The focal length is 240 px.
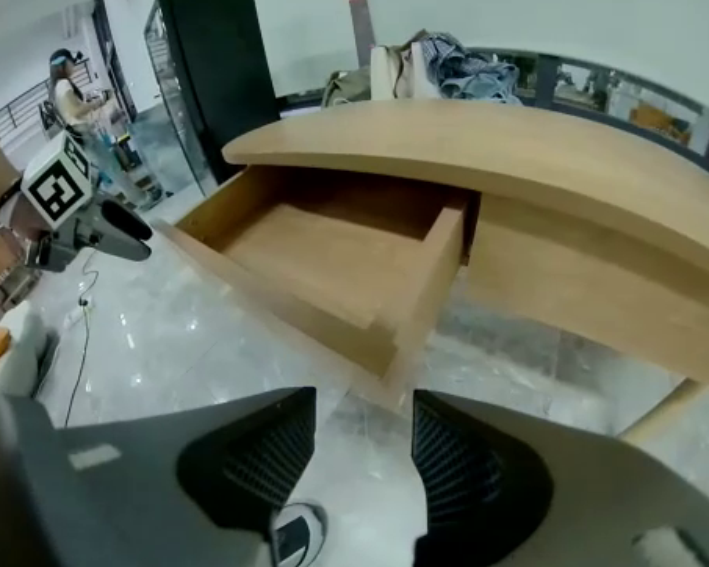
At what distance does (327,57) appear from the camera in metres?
0.937

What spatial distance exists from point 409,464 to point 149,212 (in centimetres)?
252.8

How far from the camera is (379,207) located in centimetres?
30.6

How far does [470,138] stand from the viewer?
176mm

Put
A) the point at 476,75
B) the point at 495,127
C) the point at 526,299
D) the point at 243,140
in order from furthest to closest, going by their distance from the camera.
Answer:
the point at 476,75
the point at 243,140
the point at 495,127
the point at 526,299

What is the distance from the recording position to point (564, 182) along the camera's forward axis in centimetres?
10.5

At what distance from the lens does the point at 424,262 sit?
5.54 inches

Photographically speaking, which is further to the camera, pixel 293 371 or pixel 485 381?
pixel 293 371

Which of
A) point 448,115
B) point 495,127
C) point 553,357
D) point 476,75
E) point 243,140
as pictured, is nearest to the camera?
point 495,127

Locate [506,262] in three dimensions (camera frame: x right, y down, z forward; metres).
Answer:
(0.121, -0.016, 0.168)

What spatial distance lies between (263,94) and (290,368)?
107.0cm

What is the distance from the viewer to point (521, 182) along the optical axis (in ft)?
0.376

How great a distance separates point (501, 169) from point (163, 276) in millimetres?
1208

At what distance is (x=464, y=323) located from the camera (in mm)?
532

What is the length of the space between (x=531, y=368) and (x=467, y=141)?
0.494 m

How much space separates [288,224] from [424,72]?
2.360 ft

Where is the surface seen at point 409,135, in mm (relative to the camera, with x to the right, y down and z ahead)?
(51, -141, 198)

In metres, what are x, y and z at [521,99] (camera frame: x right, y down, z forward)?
(0.678, -0.750, 0.677)

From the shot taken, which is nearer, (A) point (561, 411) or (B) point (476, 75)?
(A) point (561, 411)

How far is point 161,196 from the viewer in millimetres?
1769

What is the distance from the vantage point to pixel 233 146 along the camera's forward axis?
12.52 inches

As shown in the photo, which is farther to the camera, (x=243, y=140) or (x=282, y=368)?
(x=282, y=368)

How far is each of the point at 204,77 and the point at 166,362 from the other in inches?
38.75
